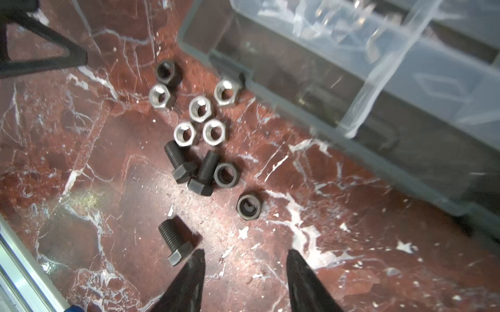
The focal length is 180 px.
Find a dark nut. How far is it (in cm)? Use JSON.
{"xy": [228, 167], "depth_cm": 17.3}
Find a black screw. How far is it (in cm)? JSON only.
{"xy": [185, 168], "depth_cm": 16.7}
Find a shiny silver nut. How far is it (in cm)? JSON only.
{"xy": [162, 100], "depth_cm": 19.8}
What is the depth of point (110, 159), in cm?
21.1
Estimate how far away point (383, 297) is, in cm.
15.5
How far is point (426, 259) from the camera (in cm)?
15.0
